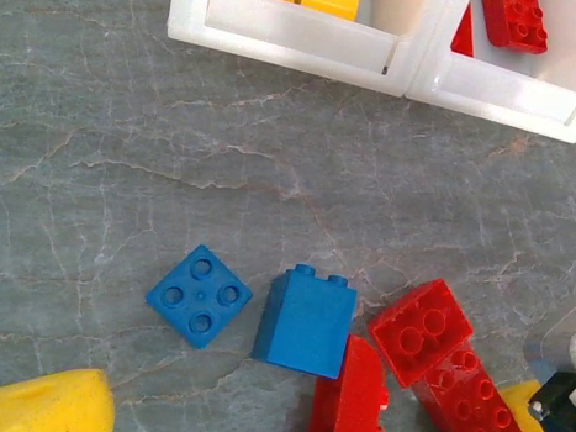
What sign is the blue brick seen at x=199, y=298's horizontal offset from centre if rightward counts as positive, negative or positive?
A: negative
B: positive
A
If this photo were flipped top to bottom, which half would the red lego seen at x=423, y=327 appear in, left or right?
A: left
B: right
B
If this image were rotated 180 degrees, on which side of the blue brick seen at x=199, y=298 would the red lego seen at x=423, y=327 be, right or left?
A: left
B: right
A
